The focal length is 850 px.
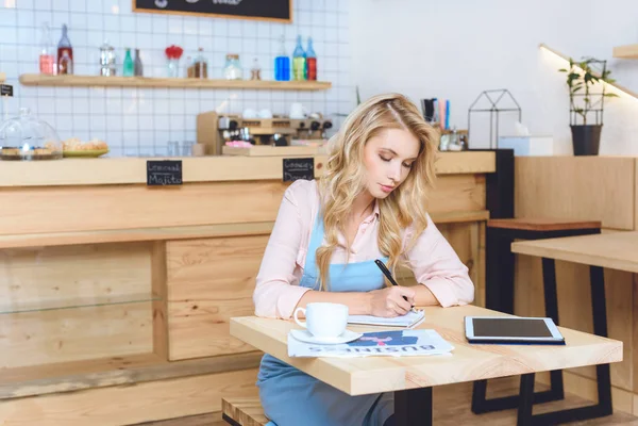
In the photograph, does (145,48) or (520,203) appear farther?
(145,48)

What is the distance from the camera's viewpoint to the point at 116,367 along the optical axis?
3.59 metres

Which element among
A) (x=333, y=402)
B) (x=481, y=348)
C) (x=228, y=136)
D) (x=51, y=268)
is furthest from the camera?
(x=228, y=136)

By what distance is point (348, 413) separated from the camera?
7.32ft

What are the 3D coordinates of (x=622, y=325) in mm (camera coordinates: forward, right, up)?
(3742, 1342, -496)

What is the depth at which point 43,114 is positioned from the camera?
17.8ft

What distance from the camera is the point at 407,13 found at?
5.80m

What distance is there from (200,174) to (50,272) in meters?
0.75

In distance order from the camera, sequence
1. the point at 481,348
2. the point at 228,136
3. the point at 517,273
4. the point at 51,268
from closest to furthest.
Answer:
the point at 481,348 → the point at 51,268 → the point at 517,273 → the point at 228,136

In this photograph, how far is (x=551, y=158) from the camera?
416cm

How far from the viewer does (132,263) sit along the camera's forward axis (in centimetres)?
373

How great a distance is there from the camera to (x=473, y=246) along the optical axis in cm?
444

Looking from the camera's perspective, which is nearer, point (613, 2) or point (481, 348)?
point (481, 348)

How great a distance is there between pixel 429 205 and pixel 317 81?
202 cm

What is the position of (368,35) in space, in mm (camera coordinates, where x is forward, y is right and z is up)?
(6293, 368, 1316)

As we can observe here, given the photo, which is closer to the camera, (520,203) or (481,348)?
(481,348)

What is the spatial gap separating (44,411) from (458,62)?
10.6ft

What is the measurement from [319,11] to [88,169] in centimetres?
326

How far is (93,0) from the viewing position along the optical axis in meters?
5.50

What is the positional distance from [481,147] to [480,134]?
8 centimetres

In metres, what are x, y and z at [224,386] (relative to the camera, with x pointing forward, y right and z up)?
(3.75, -0.42, -0.76)

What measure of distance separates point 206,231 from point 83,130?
2.22m

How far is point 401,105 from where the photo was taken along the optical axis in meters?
2.33
